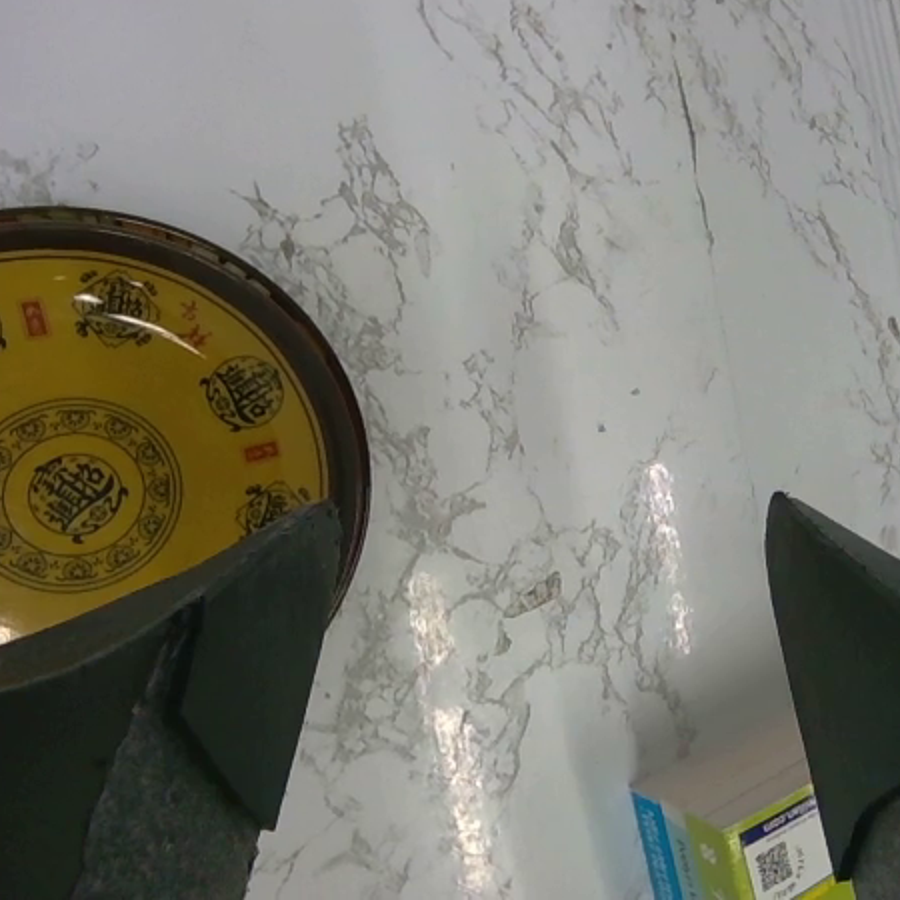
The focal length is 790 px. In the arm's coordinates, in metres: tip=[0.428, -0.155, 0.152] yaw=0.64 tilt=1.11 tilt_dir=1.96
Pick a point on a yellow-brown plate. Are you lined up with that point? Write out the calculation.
Yellow-brown plate: pixel (89, 461)
Spot straight below the gripper: (380, 539)
Offset right in the image ≈ -0.088 m
Offset up in the image ≈ 0.022 m
Image right, in the arm's axes = (cos(yaw), sin(yaw)) = (cos(0.64), sin(0.64)) = (0.802, 0.597)
Image up, in the arm's axes = (-sin(yaw), cos(yaw)) = (-0.597, 0.802)
Move = offset right * image right + offset up * image up = -0.088 * (0.802, 0.597) + 0.022 * (-0.597, 0.802) = (-0.084, -0.035) m
New position = tip + move = (0.428, -0.155) + (-0.084, -0.035) = (0.344, -0.190) m
Distance to move = sqrt((-0.084)^2 + (-0.035)^2) = 0.091 m
Lined up (within 0.02 m)? 0.091 >= 0.02, so no
